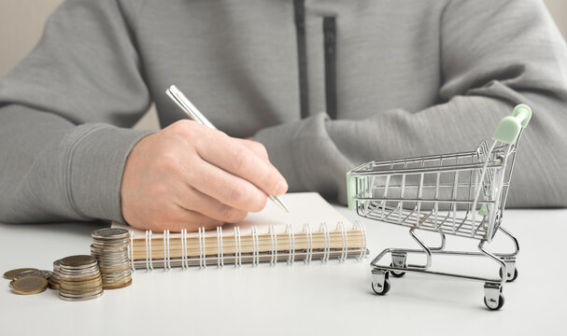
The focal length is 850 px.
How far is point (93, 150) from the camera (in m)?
0.60
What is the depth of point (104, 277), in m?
0.47
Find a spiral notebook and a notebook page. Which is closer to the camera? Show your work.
Spiral notebook: at (256, 239), depth ~ 51.9 cm
Notebook page: at (276, 217), depth ~ 58.5 cm
Comparison: 51.9 < 58.5
Closer: spiral notebook
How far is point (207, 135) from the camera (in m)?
0.54
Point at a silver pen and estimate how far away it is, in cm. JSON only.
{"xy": [205, 122], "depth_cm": 58.3}
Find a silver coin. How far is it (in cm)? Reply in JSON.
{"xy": [80, 298], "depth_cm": 45.8}
